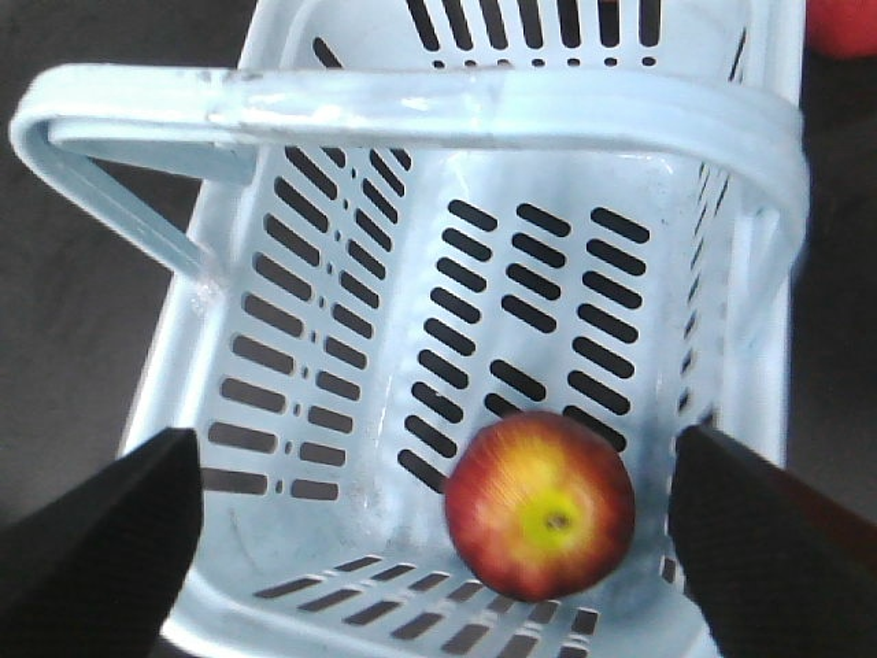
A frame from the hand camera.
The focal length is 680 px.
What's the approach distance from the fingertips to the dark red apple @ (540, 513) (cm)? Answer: 11.2cm along the approach axis.
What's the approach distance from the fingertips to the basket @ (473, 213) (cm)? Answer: 27.3cm along the approach axis.
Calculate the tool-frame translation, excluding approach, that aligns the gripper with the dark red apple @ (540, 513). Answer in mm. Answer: The gripper should go 41mm right and 94mm down.
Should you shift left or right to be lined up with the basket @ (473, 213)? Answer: Right.
